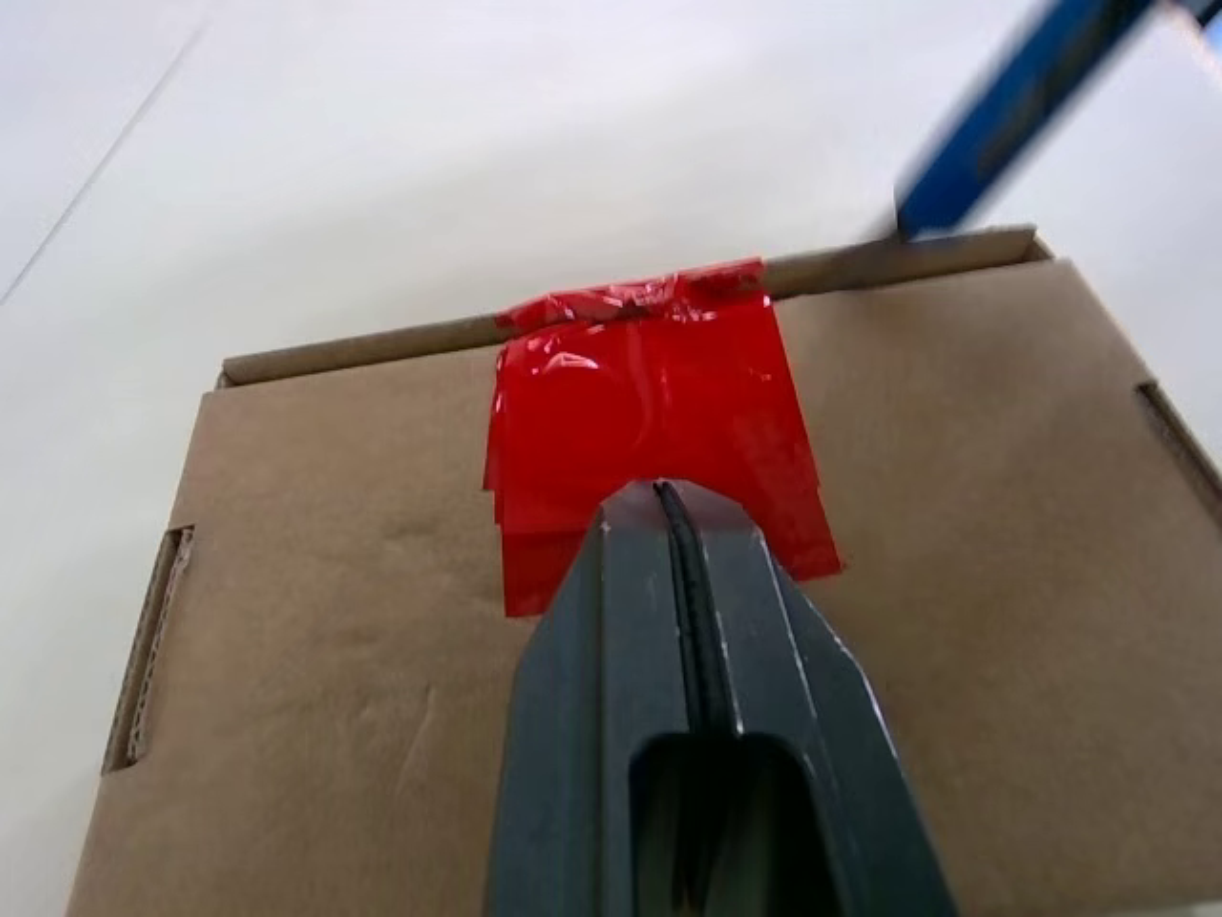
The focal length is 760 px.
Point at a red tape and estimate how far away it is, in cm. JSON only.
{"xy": [650, 428], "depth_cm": 10.9}
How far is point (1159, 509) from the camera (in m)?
0.106
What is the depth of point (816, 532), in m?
0.105
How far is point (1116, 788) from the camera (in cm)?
8.7
